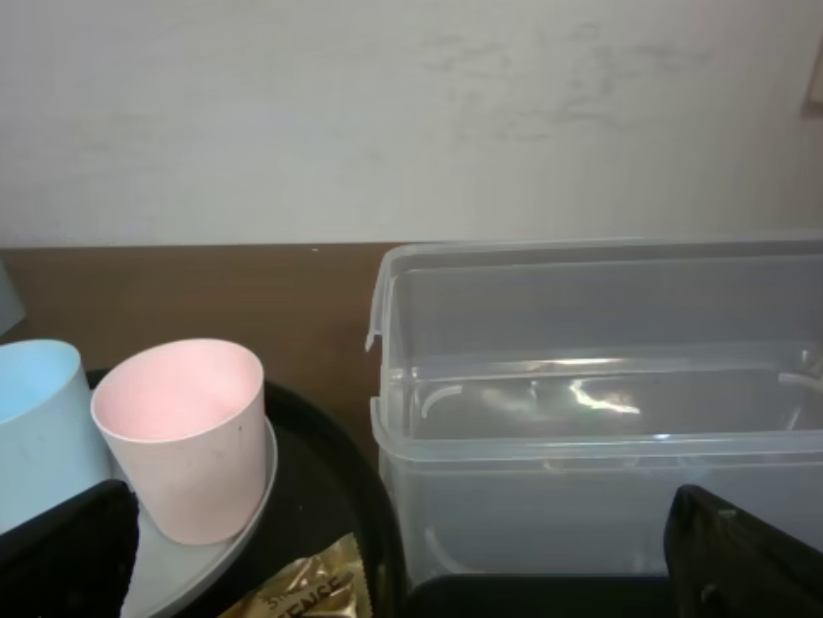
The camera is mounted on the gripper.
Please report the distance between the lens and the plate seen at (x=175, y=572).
11 inches

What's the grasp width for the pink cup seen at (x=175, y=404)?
3 inches

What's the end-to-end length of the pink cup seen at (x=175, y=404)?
4 inches

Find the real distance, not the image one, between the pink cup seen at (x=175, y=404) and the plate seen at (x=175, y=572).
3 inches

